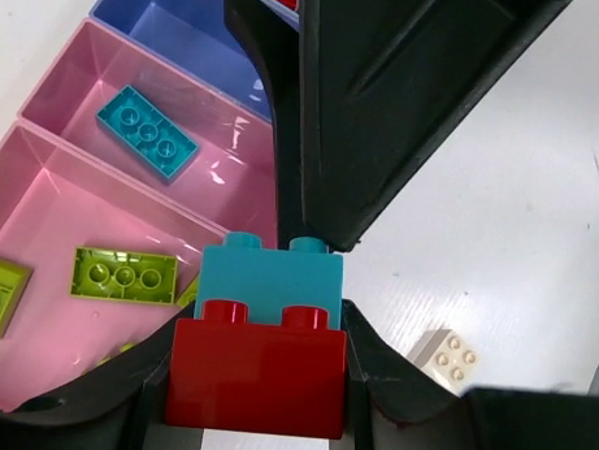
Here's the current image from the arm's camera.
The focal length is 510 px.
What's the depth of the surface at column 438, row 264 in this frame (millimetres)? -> About 408 millimetres from the camera.
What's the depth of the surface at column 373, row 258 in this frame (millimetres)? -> About 393 millimetres from the camera.
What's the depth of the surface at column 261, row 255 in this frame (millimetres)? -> About 114 millimetres from the camera.
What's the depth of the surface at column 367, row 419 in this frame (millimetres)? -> About 64 millimetres from the camera.
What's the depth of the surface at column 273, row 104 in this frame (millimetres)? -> About 195 millimetres from the camera.
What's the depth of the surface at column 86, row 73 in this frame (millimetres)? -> About 334 millimetres from the camera.
